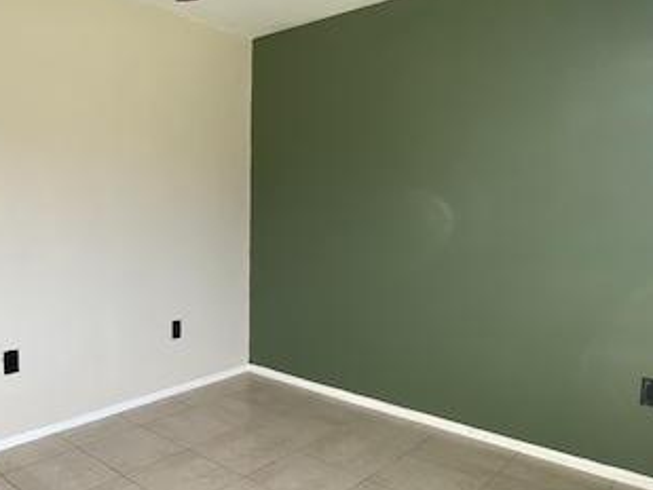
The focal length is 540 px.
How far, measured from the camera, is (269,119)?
3825 millimetres

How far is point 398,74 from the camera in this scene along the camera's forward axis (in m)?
3.28

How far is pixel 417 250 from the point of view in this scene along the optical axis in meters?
3.26

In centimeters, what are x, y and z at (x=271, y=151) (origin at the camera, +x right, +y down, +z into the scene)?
(-42, -64, 382)

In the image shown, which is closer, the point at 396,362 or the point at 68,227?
the point at 68,227

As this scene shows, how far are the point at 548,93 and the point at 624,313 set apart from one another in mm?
1066

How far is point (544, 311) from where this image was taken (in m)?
2.93

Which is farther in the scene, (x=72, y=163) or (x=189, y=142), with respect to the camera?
(x=189, y=142)

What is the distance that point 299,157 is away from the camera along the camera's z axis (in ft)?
12.1

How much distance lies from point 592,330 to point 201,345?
2.24 m

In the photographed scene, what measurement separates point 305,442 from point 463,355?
981mm

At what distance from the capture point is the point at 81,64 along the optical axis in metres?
2.74

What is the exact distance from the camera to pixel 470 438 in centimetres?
310

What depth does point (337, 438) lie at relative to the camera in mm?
2960

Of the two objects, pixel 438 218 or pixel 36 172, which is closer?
pixel 36 172

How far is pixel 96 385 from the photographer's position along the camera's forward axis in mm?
2915

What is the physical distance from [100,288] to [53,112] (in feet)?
3.24

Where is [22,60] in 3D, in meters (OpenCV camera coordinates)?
(-1.49, -0.91, 2.46)

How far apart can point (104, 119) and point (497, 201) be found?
83.6 inches

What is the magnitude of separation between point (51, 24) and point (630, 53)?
2.65m

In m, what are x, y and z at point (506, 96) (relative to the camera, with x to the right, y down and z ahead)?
(0.82, -0.71, 3.00)
